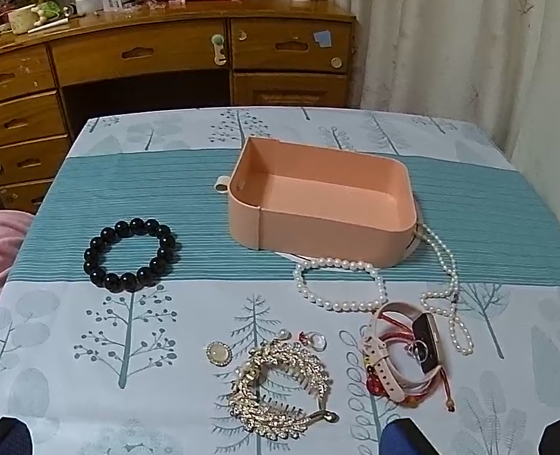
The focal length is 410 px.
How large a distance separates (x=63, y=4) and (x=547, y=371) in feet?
5.747

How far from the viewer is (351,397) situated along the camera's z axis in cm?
27.4

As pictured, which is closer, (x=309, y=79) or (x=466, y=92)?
(x=466, y=92)

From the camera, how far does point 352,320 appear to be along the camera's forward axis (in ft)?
1.078

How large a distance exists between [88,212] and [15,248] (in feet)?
0.921

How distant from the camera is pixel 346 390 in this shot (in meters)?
0.278

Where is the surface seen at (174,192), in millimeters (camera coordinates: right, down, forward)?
(-115, -40, 448)

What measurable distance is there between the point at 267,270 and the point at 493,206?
0.320m

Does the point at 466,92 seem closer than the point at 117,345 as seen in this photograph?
No

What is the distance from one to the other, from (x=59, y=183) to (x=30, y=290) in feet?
0.602

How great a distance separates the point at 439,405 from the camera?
0.272m

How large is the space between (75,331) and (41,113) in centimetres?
103.4

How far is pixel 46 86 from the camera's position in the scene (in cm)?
101.4

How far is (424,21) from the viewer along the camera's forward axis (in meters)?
0.745

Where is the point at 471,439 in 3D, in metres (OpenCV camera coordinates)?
(0.149, 0.145, 0.251)

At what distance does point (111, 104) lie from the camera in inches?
48.53

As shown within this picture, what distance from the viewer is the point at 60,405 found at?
246mm

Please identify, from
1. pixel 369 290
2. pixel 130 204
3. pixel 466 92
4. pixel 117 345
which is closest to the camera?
pixel 117 345

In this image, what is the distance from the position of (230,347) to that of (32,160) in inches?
46.53

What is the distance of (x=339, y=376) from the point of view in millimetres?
287

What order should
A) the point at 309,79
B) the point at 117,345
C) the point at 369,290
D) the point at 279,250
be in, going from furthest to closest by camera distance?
the point at 309,79, the point at 279,250, the point at 369,290, the point at 117,345

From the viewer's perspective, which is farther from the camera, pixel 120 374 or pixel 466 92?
pixel 466 92

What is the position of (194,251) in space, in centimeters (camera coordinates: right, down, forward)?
(-8.0, 2.2, 37.8)
